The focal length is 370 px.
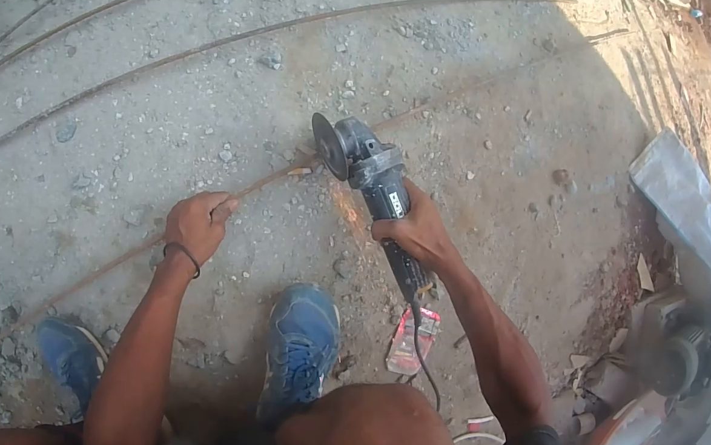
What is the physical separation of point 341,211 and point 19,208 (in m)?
0.514

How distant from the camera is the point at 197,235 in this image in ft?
1.403

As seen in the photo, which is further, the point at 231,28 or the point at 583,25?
the point at 583,25

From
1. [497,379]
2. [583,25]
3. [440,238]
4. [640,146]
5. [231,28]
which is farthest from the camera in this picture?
[640,146]

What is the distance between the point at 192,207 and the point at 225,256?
4.52 inches

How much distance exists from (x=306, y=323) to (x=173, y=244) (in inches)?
8.15

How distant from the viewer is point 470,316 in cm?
42.9

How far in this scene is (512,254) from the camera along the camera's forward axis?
70.7 centimetres

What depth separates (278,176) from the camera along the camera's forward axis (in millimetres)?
542

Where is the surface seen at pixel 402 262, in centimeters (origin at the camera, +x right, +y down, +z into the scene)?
(6.4, 5.3, 50.1)

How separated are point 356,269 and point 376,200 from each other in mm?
160

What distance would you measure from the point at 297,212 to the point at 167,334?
0.888 ft

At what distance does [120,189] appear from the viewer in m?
0.461

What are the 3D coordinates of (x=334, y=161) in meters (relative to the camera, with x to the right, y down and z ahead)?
(-0.026, -0.078, 0.472)

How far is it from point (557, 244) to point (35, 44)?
1061 millimetres

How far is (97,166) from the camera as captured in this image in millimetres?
438

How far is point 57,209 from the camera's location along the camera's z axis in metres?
0.421

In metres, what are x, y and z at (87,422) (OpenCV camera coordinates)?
(-0.234, 0.180, 0.232)

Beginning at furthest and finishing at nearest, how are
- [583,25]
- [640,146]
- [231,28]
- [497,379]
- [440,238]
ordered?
[640,146]
[583,25]
[231,28]
[440,238]
[497,379]

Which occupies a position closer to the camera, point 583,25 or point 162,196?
point 162,196

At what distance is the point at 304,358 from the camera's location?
0.488m

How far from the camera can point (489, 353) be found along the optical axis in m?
0.400

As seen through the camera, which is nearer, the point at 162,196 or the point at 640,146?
the point at 162,196
